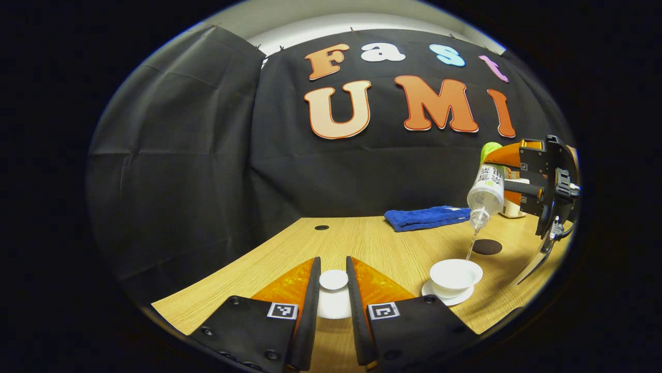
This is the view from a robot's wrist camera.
Work out whether the white teacup lid at (333, 280) or the folded blue towel at (426, 216) is the more distant one.
Answer:
The folded blue towel
Work out whether the wooden table at (372, 243) or the surface at (297, 81) is the more distant one.
Answer:
The surface at (297, 81)
Work out whether the surface at (377, 110) or the surface at (383, 309) is the more distant one.
Answer:
The surface at (377, 110)
Work out whether the surface at (295, 284) or the surface at (376, 89) is the more distant one.
Answer:
The surface at (376, 89)
